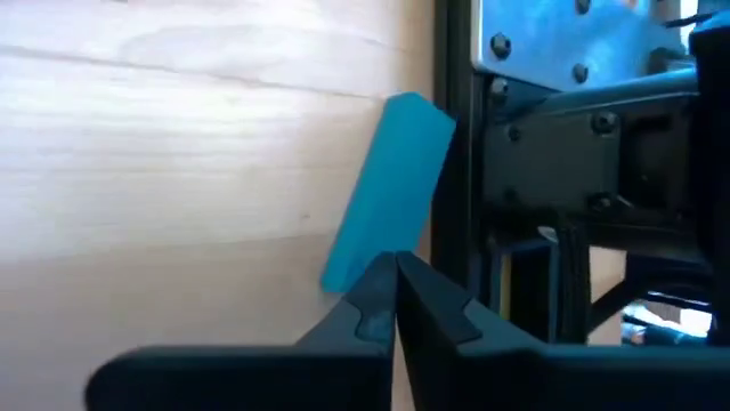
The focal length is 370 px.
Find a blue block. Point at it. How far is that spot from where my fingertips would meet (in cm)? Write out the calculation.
Where the fingertips would meet: at (400, 269), depth ≈ 10.9 cm
Blue block: at (386, 215), depth ≈ 12.8 cm
Ahead = object depth - fingertip depth = 12.8 - 10.9 = 1.9 cm
Right of the fingertips ≈ -0.3 cm
Down from the fingertips ≈ -1.5 cm
Distance = √(ahead² + right² + down²) = √(1.9² + (-0.3)² + (-1.5)²) = 2.4 cm
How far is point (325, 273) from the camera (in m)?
0.13
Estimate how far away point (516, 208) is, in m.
0.13
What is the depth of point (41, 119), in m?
0.09
